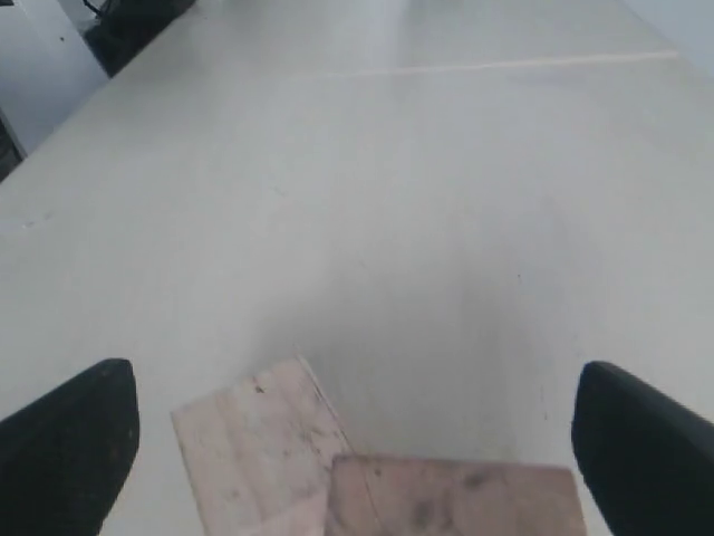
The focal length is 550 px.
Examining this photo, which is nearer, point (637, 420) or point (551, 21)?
point (637, 420)

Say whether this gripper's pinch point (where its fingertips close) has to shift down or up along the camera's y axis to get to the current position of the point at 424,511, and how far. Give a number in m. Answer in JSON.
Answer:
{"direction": "down", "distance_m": 0.045}

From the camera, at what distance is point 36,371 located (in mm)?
327

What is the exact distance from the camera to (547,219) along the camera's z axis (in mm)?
395

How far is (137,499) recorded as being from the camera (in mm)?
261

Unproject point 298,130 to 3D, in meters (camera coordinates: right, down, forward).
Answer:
(-0.057, -0.116, 0.547)

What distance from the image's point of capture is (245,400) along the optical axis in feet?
0.745

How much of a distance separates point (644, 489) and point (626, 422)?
1.1 cm

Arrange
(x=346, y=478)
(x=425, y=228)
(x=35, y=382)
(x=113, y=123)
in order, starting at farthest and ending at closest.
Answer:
(x=113, y=123), (x=425, y=228), (x=35, y=382), (x=346, y=478)

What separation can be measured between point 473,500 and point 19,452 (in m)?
0.126

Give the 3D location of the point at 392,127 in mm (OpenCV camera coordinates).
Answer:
(35, -115, 530)

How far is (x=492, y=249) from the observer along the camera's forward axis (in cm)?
37.5

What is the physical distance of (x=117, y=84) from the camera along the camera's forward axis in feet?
2.275

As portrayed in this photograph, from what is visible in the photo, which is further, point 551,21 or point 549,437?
point 551,21

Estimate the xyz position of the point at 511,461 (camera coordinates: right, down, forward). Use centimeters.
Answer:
(7.3, 10.0, 25.8)

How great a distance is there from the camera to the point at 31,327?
1.171 feet

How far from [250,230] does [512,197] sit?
202 millimetres

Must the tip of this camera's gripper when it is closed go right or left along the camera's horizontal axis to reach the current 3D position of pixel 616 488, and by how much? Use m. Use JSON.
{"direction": "right", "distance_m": 0.049}

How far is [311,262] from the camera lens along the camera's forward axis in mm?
382

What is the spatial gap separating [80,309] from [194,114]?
29.7cm

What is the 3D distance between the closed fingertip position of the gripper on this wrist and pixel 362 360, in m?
0.195

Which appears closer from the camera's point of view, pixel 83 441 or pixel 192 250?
pixel 83 441

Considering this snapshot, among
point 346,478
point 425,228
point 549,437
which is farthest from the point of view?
point 425,228

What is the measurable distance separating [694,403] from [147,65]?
0.719m

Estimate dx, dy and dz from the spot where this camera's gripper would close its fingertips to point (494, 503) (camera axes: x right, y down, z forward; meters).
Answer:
(0.041, 0.043, 0.042)

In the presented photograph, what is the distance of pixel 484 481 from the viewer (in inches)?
6.59

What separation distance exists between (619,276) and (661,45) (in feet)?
1.391
